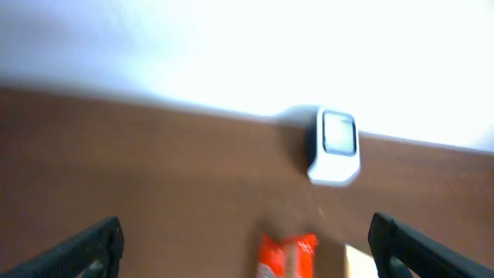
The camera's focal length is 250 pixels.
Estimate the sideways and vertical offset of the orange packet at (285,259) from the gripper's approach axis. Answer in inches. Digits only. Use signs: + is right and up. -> [2.1, -9.3]
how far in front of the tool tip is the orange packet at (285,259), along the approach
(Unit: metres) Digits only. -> 0.172
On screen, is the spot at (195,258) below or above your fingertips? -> below
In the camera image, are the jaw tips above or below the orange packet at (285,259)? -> above
